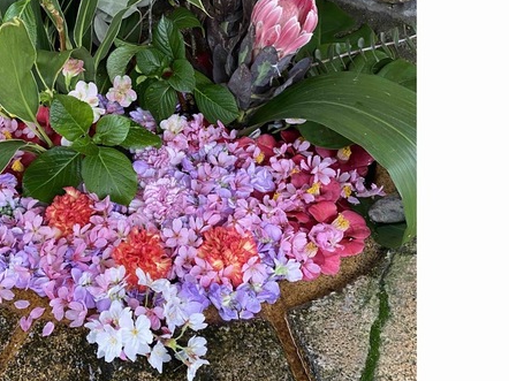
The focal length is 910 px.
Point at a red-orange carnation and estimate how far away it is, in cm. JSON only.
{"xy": [227, 252], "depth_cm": 97.7}
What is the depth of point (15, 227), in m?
1.053
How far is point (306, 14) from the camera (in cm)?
101.7
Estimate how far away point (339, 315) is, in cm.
98.0
